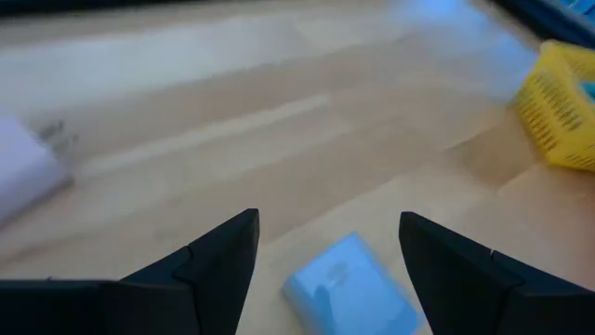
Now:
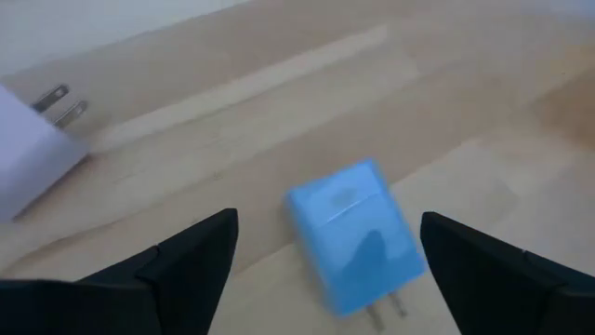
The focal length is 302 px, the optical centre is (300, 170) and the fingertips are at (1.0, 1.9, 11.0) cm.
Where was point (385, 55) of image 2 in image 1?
[326, 114]
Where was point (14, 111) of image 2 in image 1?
[15, 135]
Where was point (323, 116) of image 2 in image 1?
[274, 156]
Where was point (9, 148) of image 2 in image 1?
[10, 161]
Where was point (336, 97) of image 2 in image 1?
[285, 142]
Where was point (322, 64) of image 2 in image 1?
[274, 119]
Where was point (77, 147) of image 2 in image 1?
[64, 168]
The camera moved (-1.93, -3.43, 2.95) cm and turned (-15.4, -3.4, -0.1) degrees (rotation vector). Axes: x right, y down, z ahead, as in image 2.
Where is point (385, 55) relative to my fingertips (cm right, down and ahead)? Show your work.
In image 1: (326, 114)
Lens distortion: small
Corrected for the turn = (326, 114) rotated by (15.4, 3.4, 0.1) degrees = (348, 23)
Disparity in x = 348 − 385 = -37 px
Pixels from centre = 348 − 300 = 48 px
Depth = (focal length × move right − pixels from centre × move ahead) ÷ disparity = (302 × (-1.93) − 48 × 2.95) ÷ (-37) = (-582.86 − 141.6) ÷ (-37) = -724.46 ÷ (-37) = 19.6 cm
Right of the camera = (x − centre x) × depth ÷ focal length = (385 − 300) × 19.6 ÷ 302 = 5.5 cm
Down from the camera = (y − centre y) × depth ÷ focal length = (55 − 170) × 19.6 ÷ 302 = -7.5 cm
Offset = (right, down, depth) − fingertips = (5.5, -7.5, 19.6) − (1.0, 1.9, 11.0) = (4.5, -9.4, 8.6) cm
Would closing now pinch that exact spot? no
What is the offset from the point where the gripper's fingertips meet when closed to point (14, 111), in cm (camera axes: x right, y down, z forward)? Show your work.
In image 1: (15, 135)
Lens distortion: small
Corrected for the turn = (15, 135) rotated by (15.4, 3.4, 0.1) degrees = (29, 52)
Disparity in y = 52 − 111 = -59 px
Pixels from centre = 52 − 170 = -118 px
Depth = (focal length × move down − pixels from centre × move ahead) ÷ disparity = (302 × (-3.43) − (-118) × 2.95) ÷ (-59) = (-1035.86 − (-348.1)) ÷ (-59) = -687.76 ÷ (-59) = 11.7 cm
Right of the camera = (x − centre x) × depth ÷ focal length = (14 − 300) × 11.7 ÷ 302 = -11.1 cm
Down from the camera = (y − centre y) × depth ÷ focal length = (111 − 170) × 11.7 ÷ 302 = -2.3 cm
Offset = (right, down, depth) − fingertips = (-11.1, -2.3, 11.7) − (1.0, 1.9, 11.0) = (-12.1, -4.2, 0.7) cm
Would closing now pinch that exact spot? no
